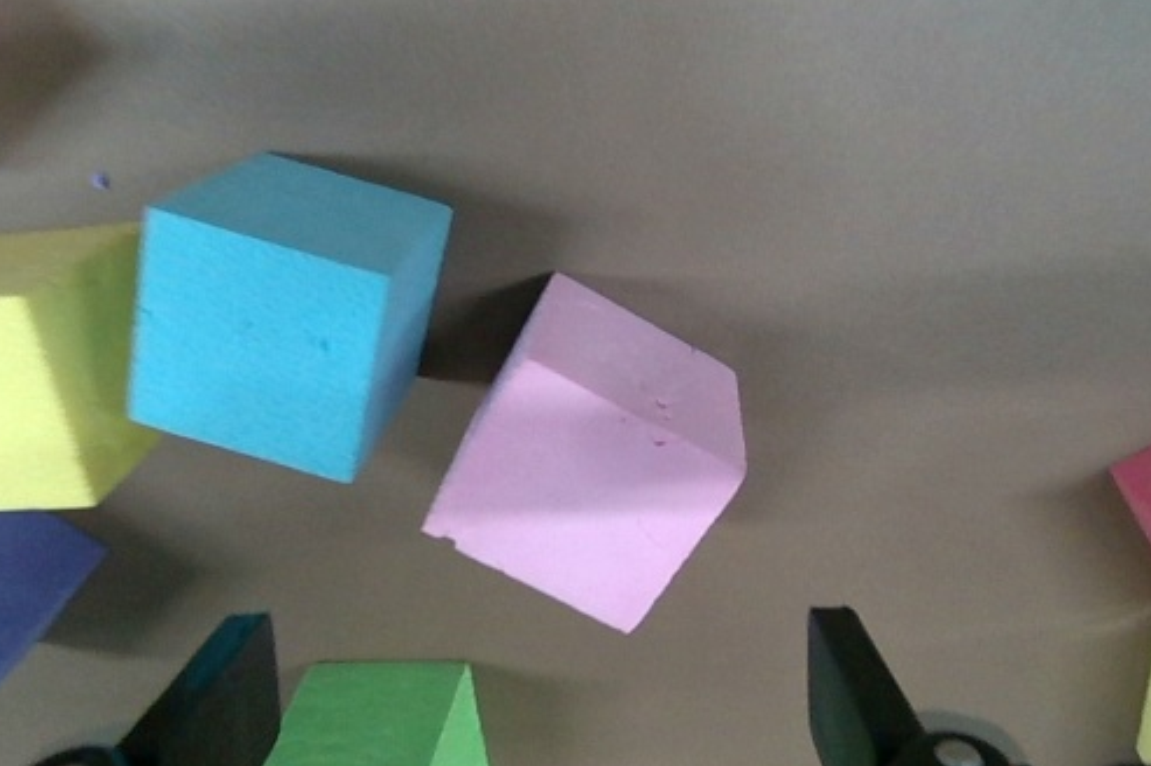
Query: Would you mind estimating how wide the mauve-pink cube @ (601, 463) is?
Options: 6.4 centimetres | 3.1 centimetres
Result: 6.4 centimetres
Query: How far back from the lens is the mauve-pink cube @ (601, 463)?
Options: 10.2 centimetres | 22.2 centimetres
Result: 22.2 centimetres
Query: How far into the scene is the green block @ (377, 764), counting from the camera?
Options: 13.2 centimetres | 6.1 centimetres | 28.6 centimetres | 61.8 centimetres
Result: 28.6 centimetres
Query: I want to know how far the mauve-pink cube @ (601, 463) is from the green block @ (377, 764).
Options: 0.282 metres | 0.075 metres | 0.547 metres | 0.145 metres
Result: 0.145 metres
